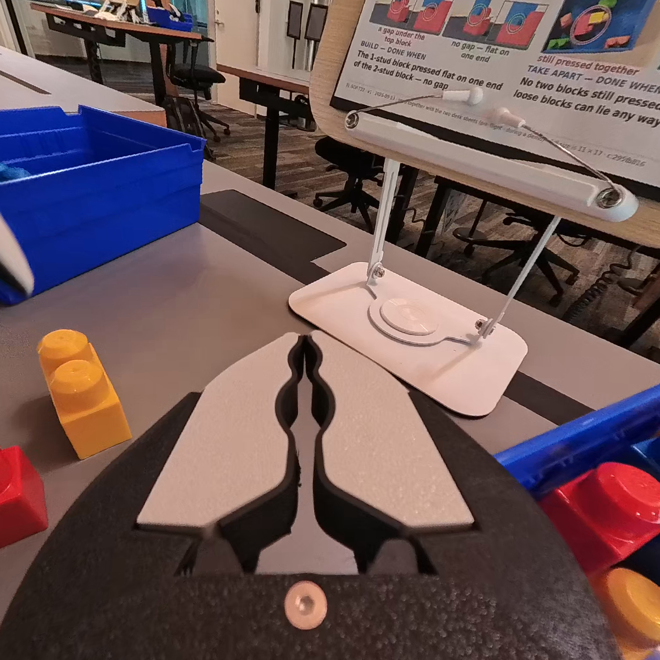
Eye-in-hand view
Q: Can you tell how far the instruction sheet near (544, 40) is from the camera in centimeters? Digits only.
A: 24.7
Q: I'd like the distance from the camera to the surface at (207, 231). Use centimeters. Digits only.
A: 48.4
Q: For the surface at (256, 126) and the surface at (250, 164), how much farther from the camera is the first in centimeters? Digits only.
A: 132.8
Q: Distance of the yellow two-stud block near (82, 393) from the lens in centimeters? Digits only.
A: 18.3
Q: From the camera's point of view, which is nearer: the surface at (565, 374) or the surface at (441, 236)?
A: surface at (565, 374)
Q: What is the depth value of the surface at (462, 630) in centimeters? Digits only.
A: 4.5
Q: How far does the camera sit from the surface at (426, 204) in centimeters? Digits only.
A: 321.0
